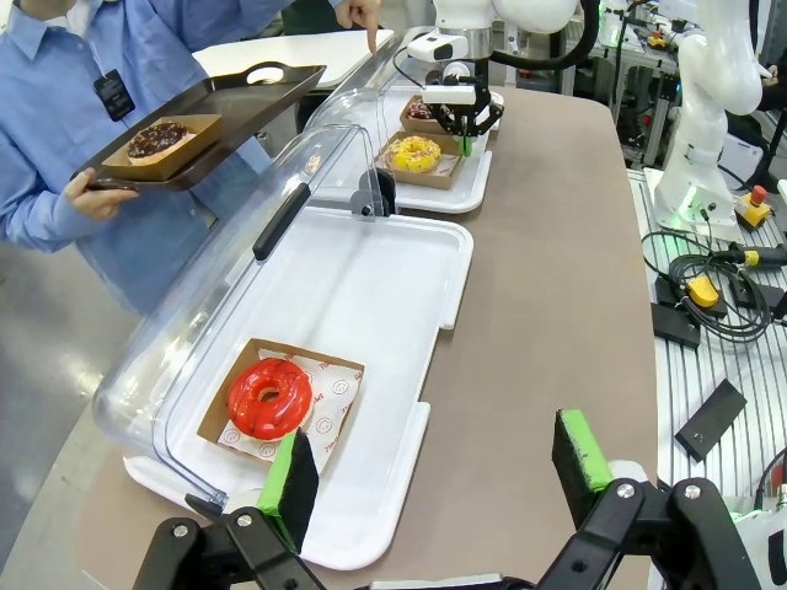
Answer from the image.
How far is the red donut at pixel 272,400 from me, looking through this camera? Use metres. Somewhere near 0.438 m.
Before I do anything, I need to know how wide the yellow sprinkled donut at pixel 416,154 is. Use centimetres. Something like 8.8 cm.
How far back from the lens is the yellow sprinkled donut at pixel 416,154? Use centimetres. Looks like 72.4 cm.
